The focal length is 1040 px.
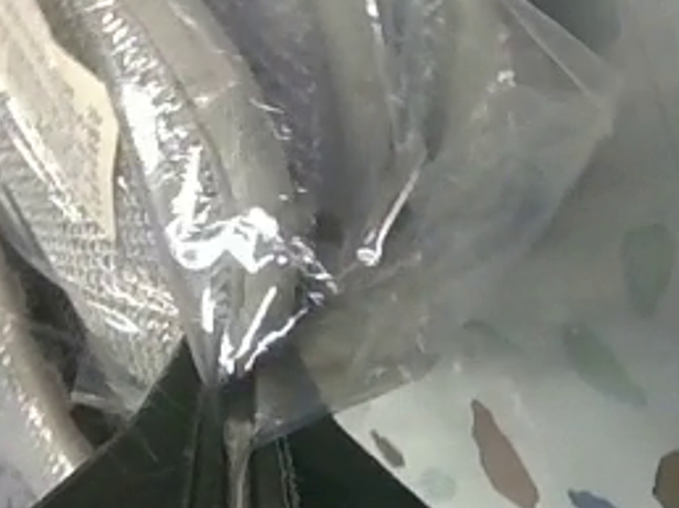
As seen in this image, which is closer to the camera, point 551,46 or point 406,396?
point 551,46

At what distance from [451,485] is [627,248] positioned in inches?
2.90

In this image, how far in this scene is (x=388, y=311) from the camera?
0.118m

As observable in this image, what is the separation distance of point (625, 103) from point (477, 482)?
0.273 ft

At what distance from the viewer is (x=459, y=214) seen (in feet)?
0.390

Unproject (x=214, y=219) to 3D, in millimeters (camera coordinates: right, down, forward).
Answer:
(-14, -4, 117)

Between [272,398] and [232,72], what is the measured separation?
0.037m

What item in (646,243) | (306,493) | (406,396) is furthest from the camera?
(406,396)

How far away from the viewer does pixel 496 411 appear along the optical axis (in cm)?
17.9

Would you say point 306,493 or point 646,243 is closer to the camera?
point 306,493

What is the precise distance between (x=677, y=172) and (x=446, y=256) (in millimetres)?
34

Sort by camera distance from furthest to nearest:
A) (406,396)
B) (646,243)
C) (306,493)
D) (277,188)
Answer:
(406,396) → (646,243) → (277,188) → (306,493)

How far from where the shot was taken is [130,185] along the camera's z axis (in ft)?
0.435

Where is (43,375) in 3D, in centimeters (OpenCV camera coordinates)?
(-6.5, 2.7, 22.4)

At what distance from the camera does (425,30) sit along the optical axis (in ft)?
0.387

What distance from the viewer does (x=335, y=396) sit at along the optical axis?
11.8cm

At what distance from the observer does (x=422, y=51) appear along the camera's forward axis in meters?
0.118

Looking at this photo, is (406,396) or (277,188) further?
(406,396)

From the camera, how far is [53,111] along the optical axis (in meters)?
0.147

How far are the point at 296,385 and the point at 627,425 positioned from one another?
0.202 ft

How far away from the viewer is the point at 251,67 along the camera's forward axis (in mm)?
119

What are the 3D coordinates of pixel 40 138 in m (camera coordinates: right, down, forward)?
(-0.046, -0.018, 0.155)
